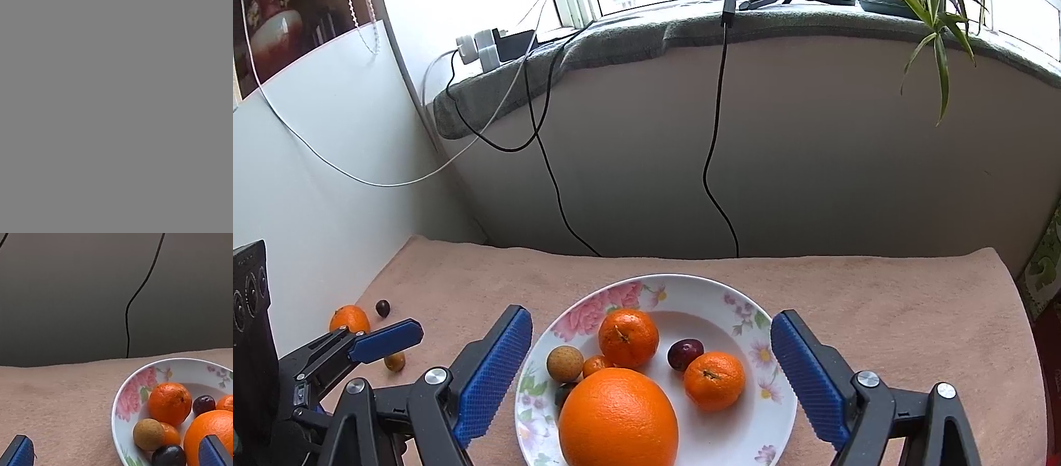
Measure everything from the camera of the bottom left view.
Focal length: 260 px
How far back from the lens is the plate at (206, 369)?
27.6 cm
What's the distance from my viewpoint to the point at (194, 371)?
27.5 cm
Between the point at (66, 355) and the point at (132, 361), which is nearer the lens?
The point at (132, 361)
